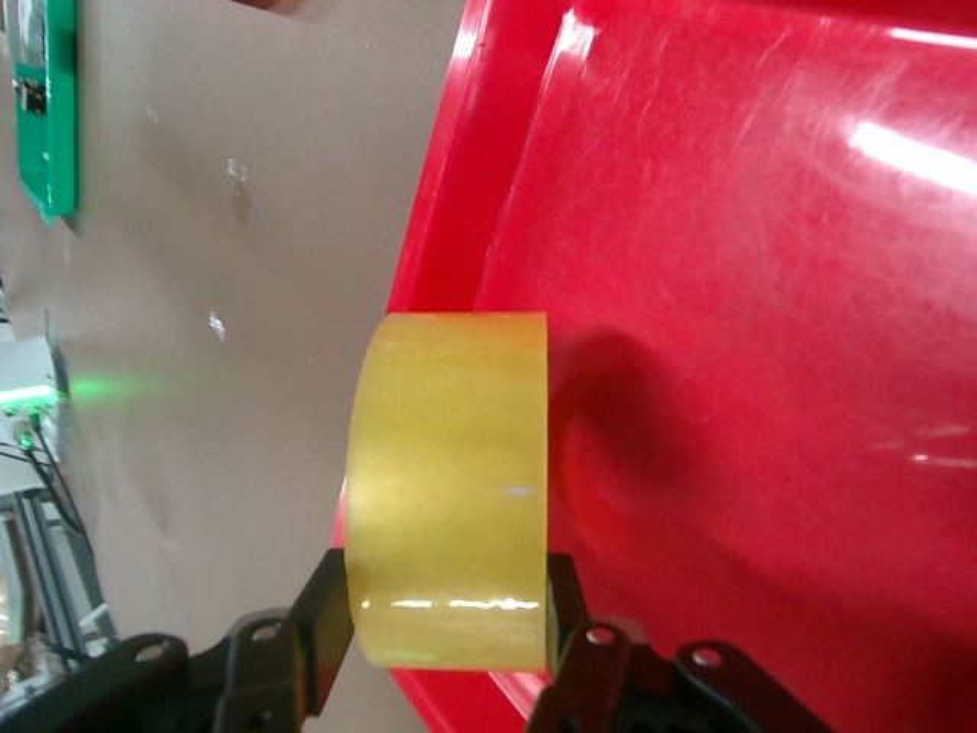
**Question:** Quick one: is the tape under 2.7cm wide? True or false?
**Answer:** false

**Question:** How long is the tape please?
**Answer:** 9.6cm

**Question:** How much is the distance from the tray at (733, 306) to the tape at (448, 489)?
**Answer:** 10.6cm

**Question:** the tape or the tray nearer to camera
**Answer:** the tape

